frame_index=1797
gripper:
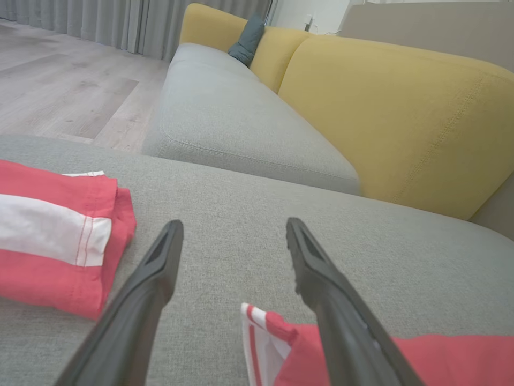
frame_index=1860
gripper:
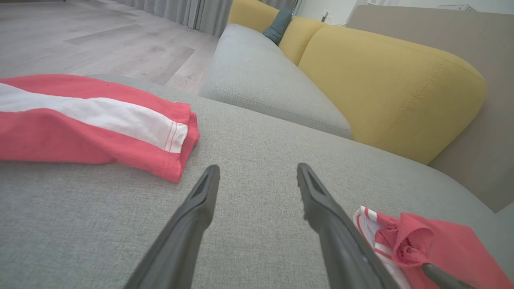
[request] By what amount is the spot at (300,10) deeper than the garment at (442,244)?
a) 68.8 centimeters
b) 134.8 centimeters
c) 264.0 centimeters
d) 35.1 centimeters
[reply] c
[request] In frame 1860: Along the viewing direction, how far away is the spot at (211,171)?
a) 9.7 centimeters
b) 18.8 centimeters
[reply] a
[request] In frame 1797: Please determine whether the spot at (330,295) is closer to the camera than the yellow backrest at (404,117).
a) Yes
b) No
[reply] a
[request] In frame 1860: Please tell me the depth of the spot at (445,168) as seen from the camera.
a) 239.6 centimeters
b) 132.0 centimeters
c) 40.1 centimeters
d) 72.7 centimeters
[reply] d
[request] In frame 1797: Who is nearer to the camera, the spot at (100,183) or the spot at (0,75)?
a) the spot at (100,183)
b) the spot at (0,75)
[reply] a
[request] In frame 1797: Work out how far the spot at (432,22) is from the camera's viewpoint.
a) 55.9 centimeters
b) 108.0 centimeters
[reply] b
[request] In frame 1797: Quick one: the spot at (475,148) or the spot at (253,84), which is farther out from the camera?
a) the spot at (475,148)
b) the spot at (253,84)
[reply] b
